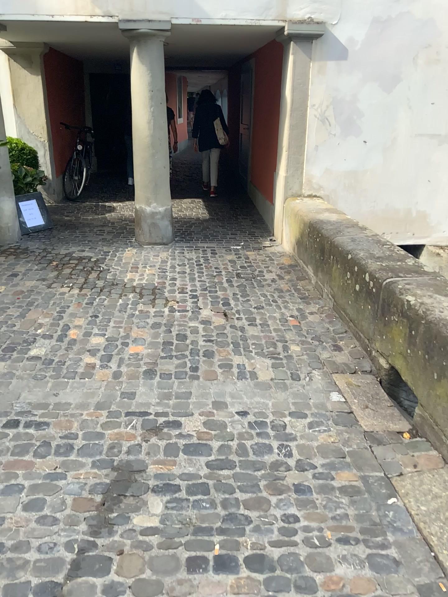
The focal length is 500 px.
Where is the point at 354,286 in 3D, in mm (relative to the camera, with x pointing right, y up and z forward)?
(924, 36, 3484)

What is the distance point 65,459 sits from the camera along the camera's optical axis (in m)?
2.27

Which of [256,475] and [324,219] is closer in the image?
[256,475]

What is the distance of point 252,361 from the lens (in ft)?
10.6

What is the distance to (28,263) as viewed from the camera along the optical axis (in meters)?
4.96

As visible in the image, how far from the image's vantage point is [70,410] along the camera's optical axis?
2648mm

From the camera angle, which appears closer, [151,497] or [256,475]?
[151,497]

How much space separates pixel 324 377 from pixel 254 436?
78cm

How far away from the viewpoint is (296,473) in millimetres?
2271

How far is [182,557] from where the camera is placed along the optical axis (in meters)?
1.82

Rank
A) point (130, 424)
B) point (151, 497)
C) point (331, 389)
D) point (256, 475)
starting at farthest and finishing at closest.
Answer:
point (331, 389)
point (130, 424)
point (256, 475)
point (151, 497)

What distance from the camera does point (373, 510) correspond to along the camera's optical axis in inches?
82.0

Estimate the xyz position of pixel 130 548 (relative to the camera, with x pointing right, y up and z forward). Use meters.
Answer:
(-0.34, -0.95, 1.84)

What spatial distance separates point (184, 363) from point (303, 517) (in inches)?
53.9

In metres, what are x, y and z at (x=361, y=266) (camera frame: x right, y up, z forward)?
(0.95, 0.18, 3.40)

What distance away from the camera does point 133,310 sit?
3.93 meters

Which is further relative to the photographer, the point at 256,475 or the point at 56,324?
the point at 56,324

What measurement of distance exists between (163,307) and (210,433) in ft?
5.40

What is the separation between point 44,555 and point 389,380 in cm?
233

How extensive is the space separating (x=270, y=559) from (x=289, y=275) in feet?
10.6

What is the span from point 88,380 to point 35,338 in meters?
0.73

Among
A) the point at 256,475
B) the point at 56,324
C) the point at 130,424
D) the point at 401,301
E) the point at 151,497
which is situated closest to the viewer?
the point at 151,497

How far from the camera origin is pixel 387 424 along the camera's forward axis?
268 centimetres
